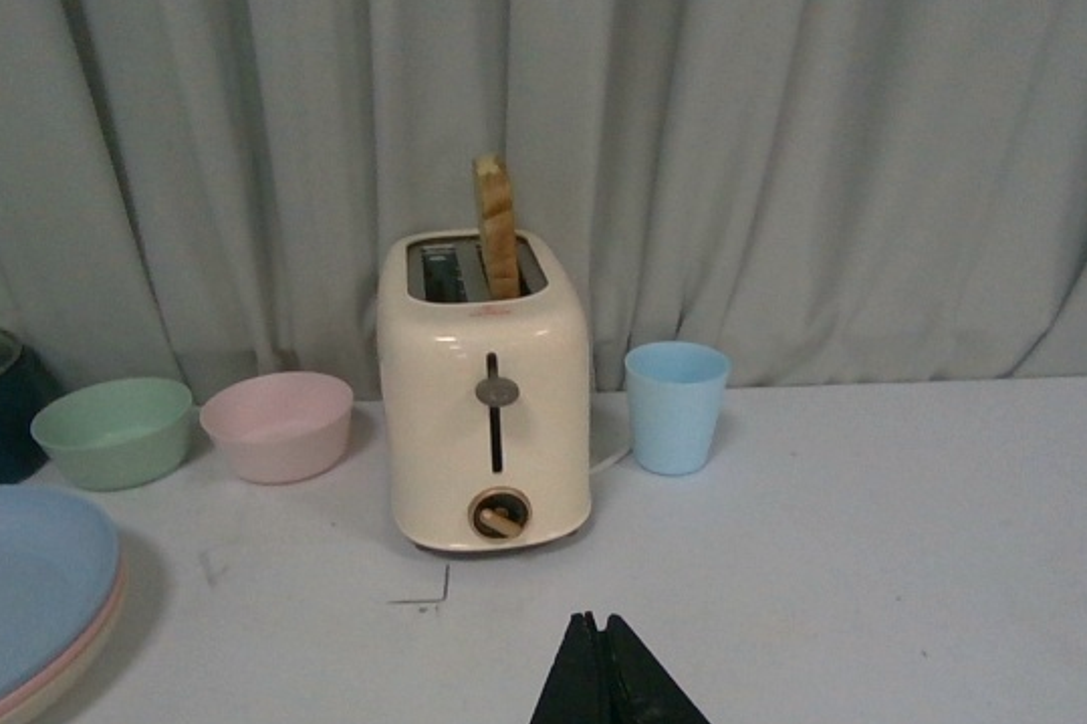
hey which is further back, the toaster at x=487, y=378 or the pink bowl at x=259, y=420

pink bowl

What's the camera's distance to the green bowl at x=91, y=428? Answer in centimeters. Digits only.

66.0

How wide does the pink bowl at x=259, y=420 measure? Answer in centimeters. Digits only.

11.4

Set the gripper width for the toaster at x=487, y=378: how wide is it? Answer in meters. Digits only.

0.126

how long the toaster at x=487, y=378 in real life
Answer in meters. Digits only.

0.197

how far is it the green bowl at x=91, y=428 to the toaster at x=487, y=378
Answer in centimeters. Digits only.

38.8

